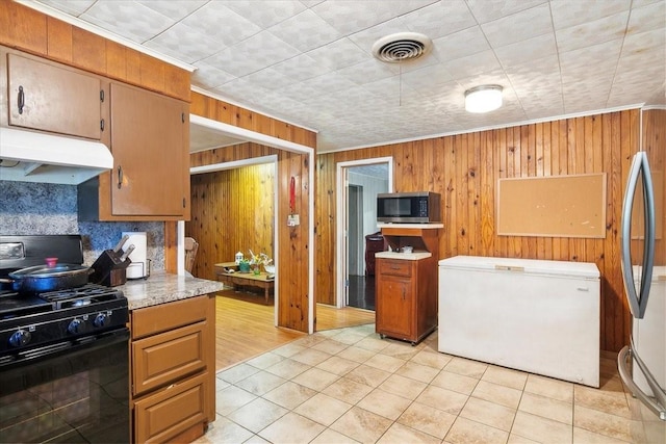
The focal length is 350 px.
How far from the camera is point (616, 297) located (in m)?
3.13

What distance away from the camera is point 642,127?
5.03 feet

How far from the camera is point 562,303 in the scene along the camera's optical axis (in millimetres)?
2742

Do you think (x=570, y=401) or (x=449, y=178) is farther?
(x=449, y=178)

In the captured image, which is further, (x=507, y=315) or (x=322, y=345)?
(x=322, y=345)

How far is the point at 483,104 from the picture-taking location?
8.63 feet

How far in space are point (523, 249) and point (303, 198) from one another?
92.6 inches

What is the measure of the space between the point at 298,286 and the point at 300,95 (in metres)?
2.09

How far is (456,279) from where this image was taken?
323 cm

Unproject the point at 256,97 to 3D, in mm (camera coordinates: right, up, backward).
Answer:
(-623, 1016, -2844)

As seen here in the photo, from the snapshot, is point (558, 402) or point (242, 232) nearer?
point (558, 402)

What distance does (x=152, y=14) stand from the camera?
5.60ft

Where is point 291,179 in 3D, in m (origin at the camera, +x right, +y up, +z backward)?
(-0.47, 0.48, -3.95)

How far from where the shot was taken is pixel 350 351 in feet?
11.0

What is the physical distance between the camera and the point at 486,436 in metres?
2.07

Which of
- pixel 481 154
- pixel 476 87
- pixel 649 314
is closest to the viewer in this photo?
pixel 649 314

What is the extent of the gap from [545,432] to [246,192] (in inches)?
209

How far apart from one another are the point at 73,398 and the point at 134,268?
2.71 feet

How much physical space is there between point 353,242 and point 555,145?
4940mm

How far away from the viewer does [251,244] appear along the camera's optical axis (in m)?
6.18

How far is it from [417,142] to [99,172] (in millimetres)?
3359

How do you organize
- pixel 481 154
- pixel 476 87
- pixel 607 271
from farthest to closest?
pixel 481 154, pixel 607 271, pixel 476 87

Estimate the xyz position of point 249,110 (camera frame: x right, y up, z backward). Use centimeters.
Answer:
(-74, 99, -311)
